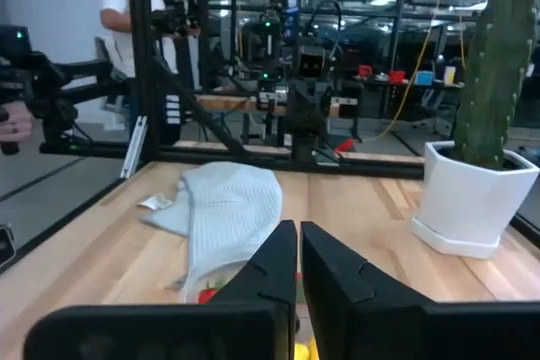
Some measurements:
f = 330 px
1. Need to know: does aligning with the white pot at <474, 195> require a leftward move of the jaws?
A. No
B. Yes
A
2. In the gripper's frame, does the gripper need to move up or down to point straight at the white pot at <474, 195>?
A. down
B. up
A
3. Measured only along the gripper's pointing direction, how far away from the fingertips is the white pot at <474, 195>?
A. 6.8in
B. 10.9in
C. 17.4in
B
